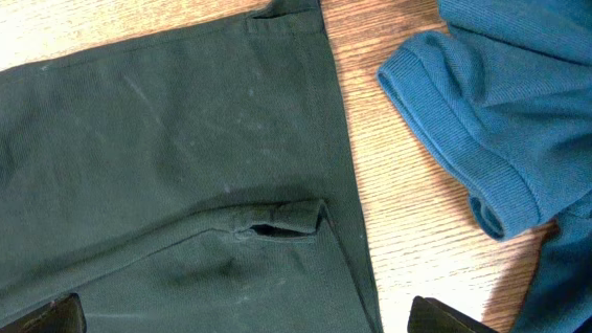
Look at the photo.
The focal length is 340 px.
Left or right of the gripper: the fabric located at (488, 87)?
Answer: right
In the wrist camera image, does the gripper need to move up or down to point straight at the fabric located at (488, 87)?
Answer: up
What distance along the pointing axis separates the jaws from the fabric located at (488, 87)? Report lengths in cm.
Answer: around 11.2 cm
